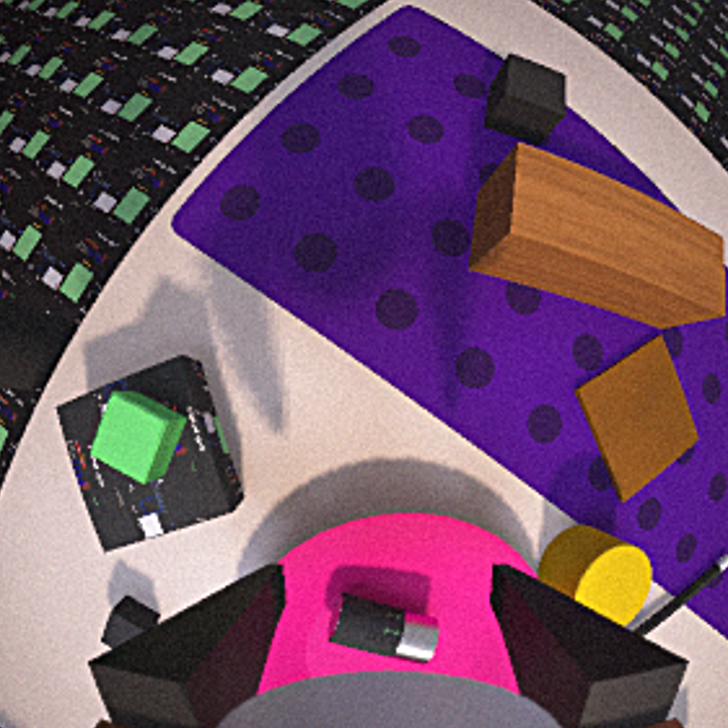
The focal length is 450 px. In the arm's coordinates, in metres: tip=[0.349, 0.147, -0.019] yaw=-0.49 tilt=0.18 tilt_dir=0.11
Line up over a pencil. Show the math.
Pencil: at (682, 597)
Spot straight below the gripper: (372, 544)
Error right in the picture: about 0.215 m
Error up in the picture: about -0.063 m
Picture right, in the arm's axes = (cos(yaw), sin(yaw)) = (cos(-0.49), sin(-0.49)) = (0.882, -0.471)
Picture up, in the arm's axes = (-sin(yaw), cos(yaw)) = (0.471, 0.882)
Move = error right * picture right + error up * picture up = 0.215 * (0.882, -0.471) + (-0.063) * (0.471, 0.882) = (0.160, -0.157) m
Goal = tip + move = (0.349, 0.147) + (0.160, -0.157) = (0.509, -0.010) m
Length of the move = sqrt(0.160^2 + (-0.157)^2) = 0.224 m
Lined up before the move (within 0.02 m)? 0.224 >= 0.02, so no
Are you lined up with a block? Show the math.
Block: at (597, 242)
Spot straight below the gripper: (372, 544)
Error right in the picture: about 0.094 m
Error up in the picture: about 0.141 m
Picture right, in the arm's axes = (cos(yaw), sin(yaw)) = (cos(-0.49), sin(-0.49)) = (0.882, -0.471)
Picture up, in the arm's axes = (-sin(yaw), cos(yaw)) = (0.471, 0.882)
Move = error right * picture right + error up * picture up = 0.094 * (0.882, -0.471) + 0.141 * (0.471, 0.882) = (0.149, 0.080) m
Goal = tip + move = (0.349, 0.147) + (0.149, 0.080) = (0.498, 0.227) m
Length of the move = sqrt(0.149^2 + 0.080^2) = 0.169 m
Lined up (within 0.02 m)? 0.169 >= 0.02, so no
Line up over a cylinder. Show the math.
Cylinder: at (597, 571)
Spot straight below the gripper: (372, 544)
Error right in the picture: about 0.105 m
Error up in the picture: about -0.013 m
Picture right, in the arm's axes = (cos(yaw), sin(yaw)) = (cos(-0.49), sin(-0.49)) = (0.882, -0.471)
Picture up, in the arm's axes = (-sin(yaw), cos(yaw)) = (0.471, 0.882)
Move = error right * picture right + error up * picture up = 0.105 * (0.882, -0.471) + (-0.013) * (0.471, 0.882) = (0.086, -0.061) m
Goal = tip + move = (0.349, 0.147) + (0.086, -0.061) = (0.435, 0.086) m
Length of the move = sqrt(0.086^2 + (-0.061)^2) = 0.105 m
Lined up before the move (within 0.02 m)? 0.105 >= 0.02, so no
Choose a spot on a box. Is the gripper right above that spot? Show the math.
Box: at (185, 472)
Spot straight below the gripper: (372, 544)
Error right in the picture: about -0.082 m
Error up in the picture: about 0.038 m
Picture right, in the arm's axes = (cos(yaw), sin(yaw)) = (cos(-0.49), sin(-0.49)) = (0.882, -0.471)
Picture up, in the arm's axes = (-sin(yaw), cos(yaw)) = (0.471, 0.882)
Move = error right * picture right + error up * picture up = -0.082 * (0.882, -0.471) + 0.038 * (0.471, 0.882) = (-0.054, 0.072) m
Goal = tip + move = (0.349, 0.147) + (-0.054, 0.072) = (0.295, 0.219) m
Length of the move = sqrt((-0.054)^2 + 0.072^2) = 0.090 m
Lined up (within 0.02 m)? 0.090 >= 0.02, so no
